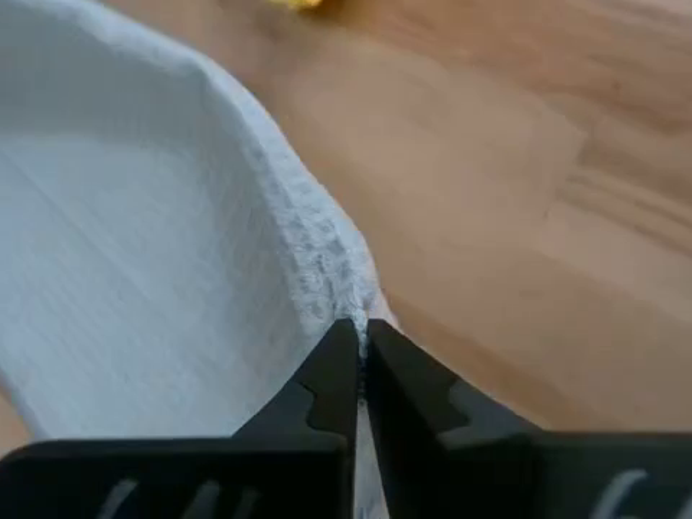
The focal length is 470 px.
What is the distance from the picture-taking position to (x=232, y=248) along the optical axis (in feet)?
0.61

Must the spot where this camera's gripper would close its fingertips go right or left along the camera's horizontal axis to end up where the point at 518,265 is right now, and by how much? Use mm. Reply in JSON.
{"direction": "right", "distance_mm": 50}

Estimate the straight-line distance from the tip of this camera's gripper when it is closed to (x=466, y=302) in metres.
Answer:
0.06

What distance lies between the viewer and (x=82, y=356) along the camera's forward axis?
0.21 m

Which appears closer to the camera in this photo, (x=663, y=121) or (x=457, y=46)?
(x=663, y=121)

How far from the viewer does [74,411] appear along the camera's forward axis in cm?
21.4

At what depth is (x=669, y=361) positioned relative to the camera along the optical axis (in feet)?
0.44

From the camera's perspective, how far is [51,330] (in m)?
0.23

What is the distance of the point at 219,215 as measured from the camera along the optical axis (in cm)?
18.9

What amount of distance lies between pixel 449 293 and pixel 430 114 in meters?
0.06

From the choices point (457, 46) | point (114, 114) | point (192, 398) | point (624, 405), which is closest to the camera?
point (624, 405)

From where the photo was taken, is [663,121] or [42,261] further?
[42,261]

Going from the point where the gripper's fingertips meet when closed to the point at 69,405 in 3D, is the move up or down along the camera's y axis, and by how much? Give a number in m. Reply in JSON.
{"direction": "down", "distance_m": 0.051}

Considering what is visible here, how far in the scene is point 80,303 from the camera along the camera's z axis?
0.717 ft

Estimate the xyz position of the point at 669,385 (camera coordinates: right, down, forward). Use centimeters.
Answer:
(8.9, 3.5, 13.4)

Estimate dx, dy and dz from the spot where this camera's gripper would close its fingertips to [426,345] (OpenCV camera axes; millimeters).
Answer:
(22, 10, 48)

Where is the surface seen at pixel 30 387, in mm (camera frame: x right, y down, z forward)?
(-159, 65, 225)

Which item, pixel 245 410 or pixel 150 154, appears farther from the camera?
pixel 150 154

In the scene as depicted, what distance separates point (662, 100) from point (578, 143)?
0.94 inches

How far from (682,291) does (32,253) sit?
277mm

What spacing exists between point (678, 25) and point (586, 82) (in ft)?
0.09

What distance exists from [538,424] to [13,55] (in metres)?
0.30

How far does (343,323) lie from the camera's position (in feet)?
0.33

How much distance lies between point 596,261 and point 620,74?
0.185ft

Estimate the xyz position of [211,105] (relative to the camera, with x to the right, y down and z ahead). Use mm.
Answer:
(-54, -61, 183)

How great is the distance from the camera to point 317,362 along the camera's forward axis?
81 millimetres

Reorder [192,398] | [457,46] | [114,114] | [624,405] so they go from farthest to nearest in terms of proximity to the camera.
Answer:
[114,114] > [192,398] > [457,46] > [624,405]
